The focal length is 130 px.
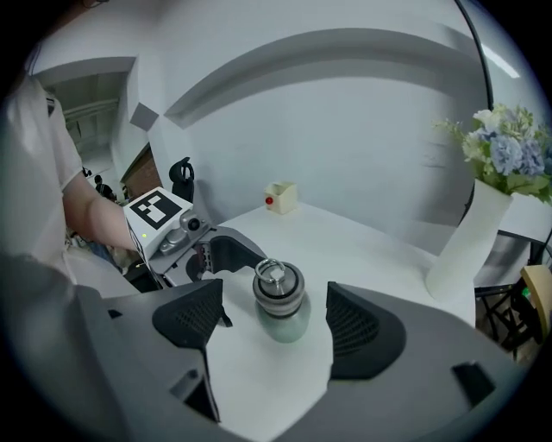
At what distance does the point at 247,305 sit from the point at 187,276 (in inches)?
6.27

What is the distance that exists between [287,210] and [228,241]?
37.3 centimetres

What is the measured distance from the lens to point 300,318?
13.8 cm

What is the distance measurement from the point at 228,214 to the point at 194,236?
1.023 metres

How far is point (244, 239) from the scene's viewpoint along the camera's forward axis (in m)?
0.197

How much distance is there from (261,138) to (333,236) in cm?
65.9

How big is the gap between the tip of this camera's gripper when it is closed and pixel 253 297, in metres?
0.185

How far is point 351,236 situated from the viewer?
362mm

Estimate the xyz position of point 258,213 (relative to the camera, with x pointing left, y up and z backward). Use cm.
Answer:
(8.1, 2.5, -57.1)

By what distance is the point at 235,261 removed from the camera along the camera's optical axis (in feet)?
0.662

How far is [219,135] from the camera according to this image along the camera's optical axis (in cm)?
77.4

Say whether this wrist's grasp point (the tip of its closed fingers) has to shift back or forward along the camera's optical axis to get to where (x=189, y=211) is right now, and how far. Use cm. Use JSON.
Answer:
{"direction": "forward", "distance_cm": 6.3}

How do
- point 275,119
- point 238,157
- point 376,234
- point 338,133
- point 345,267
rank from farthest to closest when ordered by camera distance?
point 238,157 → point 275,119 → point 338,133 → point 376,234 → point 345,267

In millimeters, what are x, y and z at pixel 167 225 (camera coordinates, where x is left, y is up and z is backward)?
(137, -8, -136)

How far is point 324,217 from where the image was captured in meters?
0.474

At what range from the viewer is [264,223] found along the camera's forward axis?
49.5 cm

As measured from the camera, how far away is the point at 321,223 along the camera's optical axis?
44.5 cm

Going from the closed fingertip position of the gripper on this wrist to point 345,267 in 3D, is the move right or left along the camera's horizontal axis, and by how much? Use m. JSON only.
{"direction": "right", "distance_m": 0.169}

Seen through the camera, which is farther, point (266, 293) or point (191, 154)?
point (191, 154)

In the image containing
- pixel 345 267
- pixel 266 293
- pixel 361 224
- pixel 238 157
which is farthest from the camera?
pixel 238 157

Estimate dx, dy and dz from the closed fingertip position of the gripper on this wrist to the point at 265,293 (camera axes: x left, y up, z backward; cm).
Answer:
(0.4, -1.9, -1.0)

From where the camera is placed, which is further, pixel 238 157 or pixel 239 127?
pixel 238 157

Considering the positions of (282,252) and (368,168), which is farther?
(368,168)

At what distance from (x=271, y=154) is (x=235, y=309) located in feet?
2.437

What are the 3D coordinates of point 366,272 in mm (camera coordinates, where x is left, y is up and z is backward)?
(-207, -122, -252)

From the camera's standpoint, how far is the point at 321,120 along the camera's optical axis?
20.52 inches

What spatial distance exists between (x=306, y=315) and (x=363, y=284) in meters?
0.167
